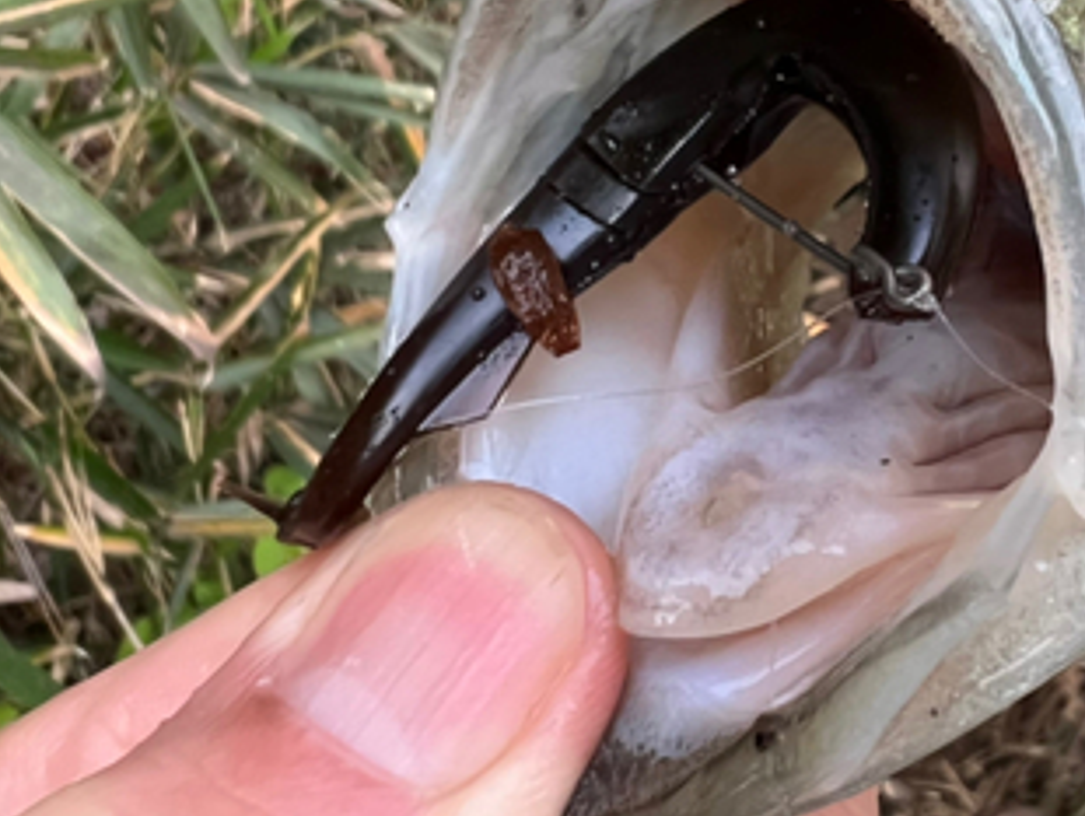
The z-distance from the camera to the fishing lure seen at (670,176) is 16.3 cm.
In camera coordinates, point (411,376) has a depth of 16.4 cm.
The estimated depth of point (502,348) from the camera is 16.4 cm.
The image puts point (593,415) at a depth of 17.5 cm.
